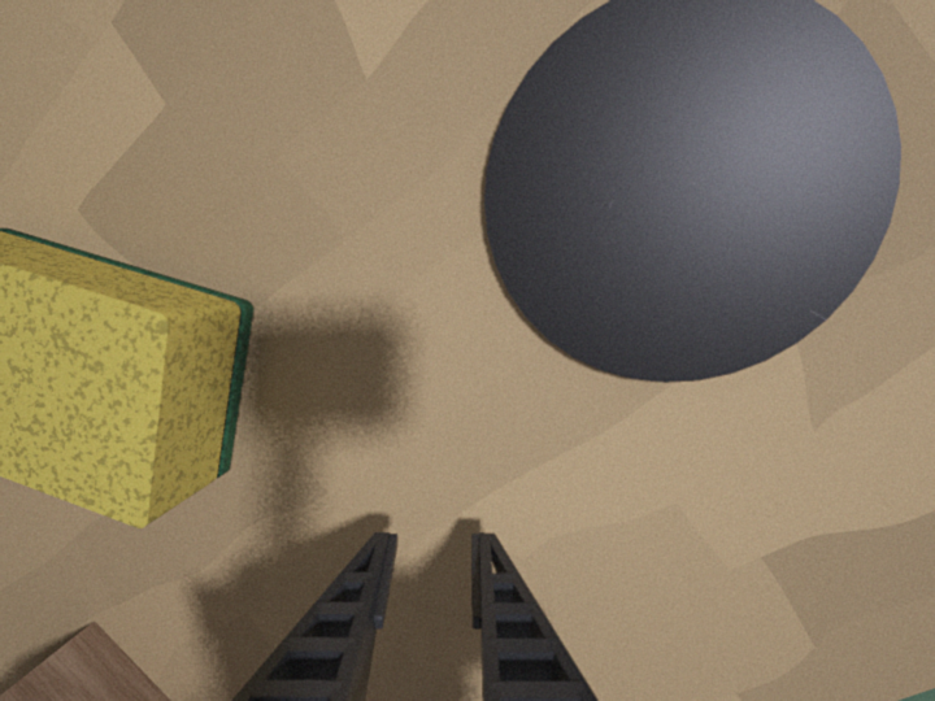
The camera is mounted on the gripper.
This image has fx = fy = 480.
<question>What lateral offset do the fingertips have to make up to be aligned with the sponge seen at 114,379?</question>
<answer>Left 82 mm.</answer>
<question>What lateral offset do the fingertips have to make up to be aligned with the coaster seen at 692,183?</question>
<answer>Right 67 mm.</answer>
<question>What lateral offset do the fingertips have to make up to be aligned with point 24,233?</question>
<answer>Left 143 mm.</answer>
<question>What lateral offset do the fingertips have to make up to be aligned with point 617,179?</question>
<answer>Right 49 mm.</answer>
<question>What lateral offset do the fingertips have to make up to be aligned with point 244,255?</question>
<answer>Left 61 mm.</answer>
